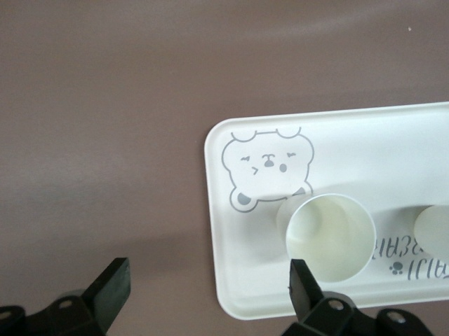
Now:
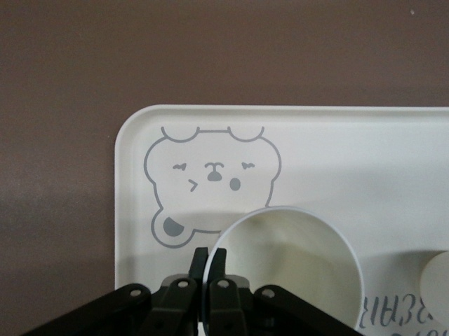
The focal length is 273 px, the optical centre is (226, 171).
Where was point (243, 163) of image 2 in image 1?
[287, 153]
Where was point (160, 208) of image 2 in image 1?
[234, 187]
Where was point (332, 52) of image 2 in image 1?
[347, 67]
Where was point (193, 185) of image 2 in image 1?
[255, 170]
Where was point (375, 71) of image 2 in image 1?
[380, 78]
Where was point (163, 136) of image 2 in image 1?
[233, 138]
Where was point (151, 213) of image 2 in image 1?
[228, 191]
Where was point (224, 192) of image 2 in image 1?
[276, 174]
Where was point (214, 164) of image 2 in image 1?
[268, 155]
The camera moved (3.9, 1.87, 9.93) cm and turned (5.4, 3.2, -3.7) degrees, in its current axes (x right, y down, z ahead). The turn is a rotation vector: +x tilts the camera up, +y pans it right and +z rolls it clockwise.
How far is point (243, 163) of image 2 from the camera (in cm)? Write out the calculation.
In image 1: (287, 153)
Lens distortion: small
Corrected for the turn = (287, 153) rotated by (-5.4, -3.2, 3.7) degrees = (271, 182)
Parallax in x = 271 - 243 = 28 px
Pixels from centre = 271 - 226 = 45 px
Depth = (focal length * move right - pixels from centre * move ahead) / parallax = (273 * 3.9 - 45 * 9.93) / 28 = (1064.7 - 446.85) / 28 = 617.85 / 28 = 22.1 cm
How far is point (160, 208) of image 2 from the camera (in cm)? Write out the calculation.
In image 1: (234, 187)
Lens distortion: small
Corrected for the turn = (234, 187) rotated by (-5.4, -3.2, 3.7) degrees = (217, 213)
Parallax in x = 217 - 160 = 57 px
Pixels from centre = 217 - 226 = -9 px
Depth = (focal length * move right - pixels from centre * move ahead) / parallax = (273 * 3.9 - (-9) * 9.93) / 57 = (1064.7 - (-89.37)) / 57 = 1154.07 / 57 = 20.2 cm
